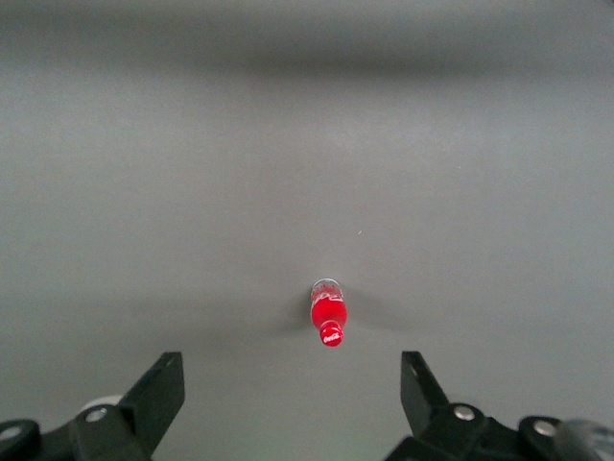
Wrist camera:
Operator: How far does the camera sit from pixel 281,351?
[A] 35.2 centimeters
[B] 19.0 centimeters
[C] 65.1 centimeters
Robot: [C] 65.1 centimeters
Operator: Find the depth of pixel 394,77.
[A] 85.6 centimeters
[B] 59.1 centimeters
Robot: [B] 59.1 centimeters
Operator: Camera distance of pixel 247,351?
[A] 65.3 centimeters
[B] 138.5 centimeters
[C] 293.8 centimeters
[D] 30.8 centimeters
Robot: [A] 65.3 centimeters
